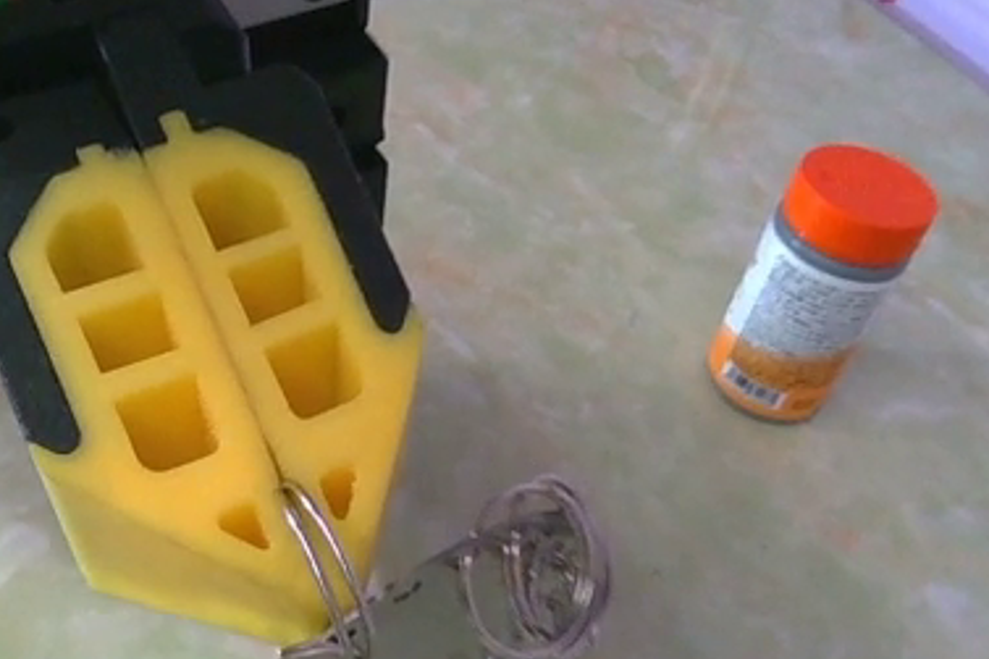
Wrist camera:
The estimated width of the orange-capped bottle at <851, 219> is 47 mm.
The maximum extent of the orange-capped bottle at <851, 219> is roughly 115 mm.
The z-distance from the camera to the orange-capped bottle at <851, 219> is 361 mm.
